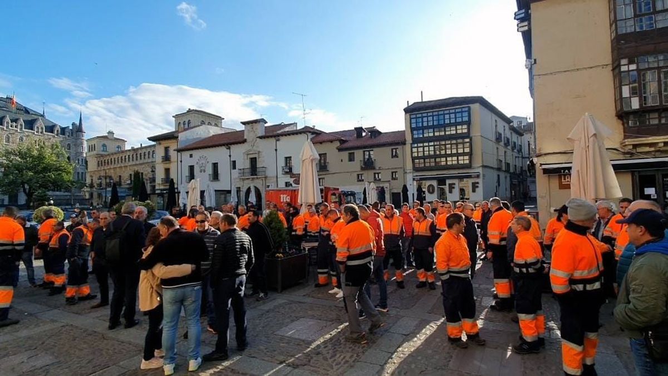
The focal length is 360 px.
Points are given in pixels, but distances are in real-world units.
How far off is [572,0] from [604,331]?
1625 centimetres

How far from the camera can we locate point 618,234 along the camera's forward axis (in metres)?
5.60

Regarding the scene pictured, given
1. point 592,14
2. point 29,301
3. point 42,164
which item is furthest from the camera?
point 42,164

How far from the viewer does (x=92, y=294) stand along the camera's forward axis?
7.76 metres

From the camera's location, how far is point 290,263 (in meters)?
8.04

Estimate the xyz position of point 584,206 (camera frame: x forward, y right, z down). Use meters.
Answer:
(3.31, 2.33, 0.17)

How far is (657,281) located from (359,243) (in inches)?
128

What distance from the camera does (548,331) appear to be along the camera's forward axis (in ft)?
16.9

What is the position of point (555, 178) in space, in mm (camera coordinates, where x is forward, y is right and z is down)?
(16031, 9974, -425)

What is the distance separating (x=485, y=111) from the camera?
115ft

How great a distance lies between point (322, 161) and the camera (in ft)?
131

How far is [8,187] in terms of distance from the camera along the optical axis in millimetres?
41562

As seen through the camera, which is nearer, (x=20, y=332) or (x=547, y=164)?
(x=20, y=332)

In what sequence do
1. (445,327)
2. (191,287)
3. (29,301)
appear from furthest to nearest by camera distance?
(29,301), (445,327), (191,287)

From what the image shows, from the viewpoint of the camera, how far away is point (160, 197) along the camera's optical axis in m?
50.8

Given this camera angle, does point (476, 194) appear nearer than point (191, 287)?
No

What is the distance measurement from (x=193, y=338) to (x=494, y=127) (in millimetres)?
38611

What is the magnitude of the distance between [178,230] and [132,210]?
2.49 m

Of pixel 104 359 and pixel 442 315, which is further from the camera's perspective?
pixel 442 315

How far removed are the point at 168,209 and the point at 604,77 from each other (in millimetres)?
21092

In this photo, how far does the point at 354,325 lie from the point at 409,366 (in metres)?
0.97

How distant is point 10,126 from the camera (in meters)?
66.6

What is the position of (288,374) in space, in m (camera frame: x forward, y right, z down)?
(4.14, -0.53, 2.16)
